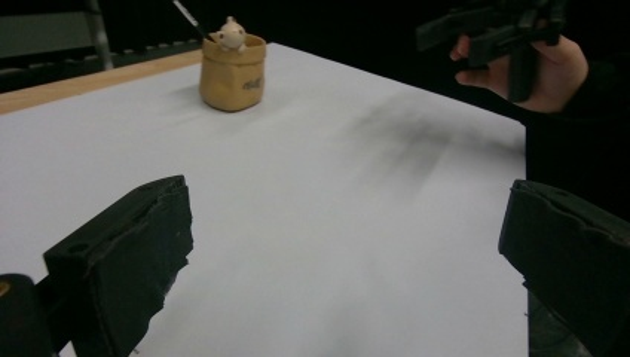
(1) Give me the depth of the point at 592,232. In centimeters, please. Digits only.
Solution: 7
(2) What's the 3D distance the point at 592,232 to the point at 391,290? In centimeters, please. Digits only.
Solution: 18
(3) Estimate, in the real 3D scene, the distance from the point at 113,124 to the point at 94,137. In centimeters, please. Digits only.
Solution: 3
(4) Estimate the distance between the camera and the point at 391,290. In centimeters, please. Digits only.
Solution: 23
(5) Measure the point at 254,220 to the point at 217,177, straight line. In centimeters, please. Digits only.
Solution: 7
(6) Say the depth of the point at 546,255. In centimeters, please. Digits only.
Solution: 8
(7) Report the depth value at the point at 254,220. In centimeters, please. Digits only.
Solution: 26
